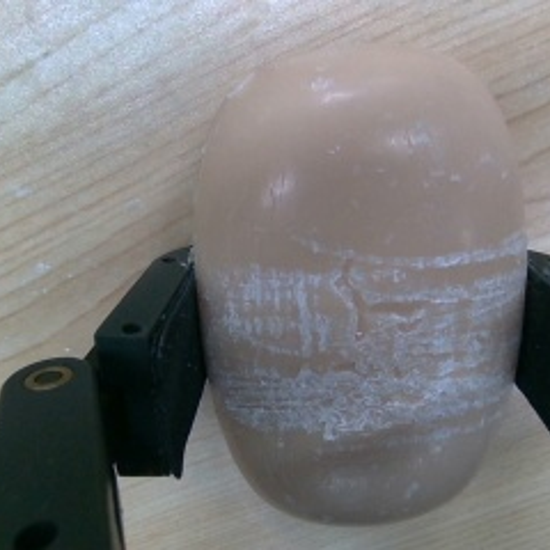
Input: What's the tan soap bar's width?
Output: Probably around 4.8 centimeters.
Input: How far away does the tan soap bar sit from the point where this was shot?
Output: Close to 6.5 centimeters.
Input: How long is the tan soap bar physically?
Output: Somewhere around 7.2 centimeters.
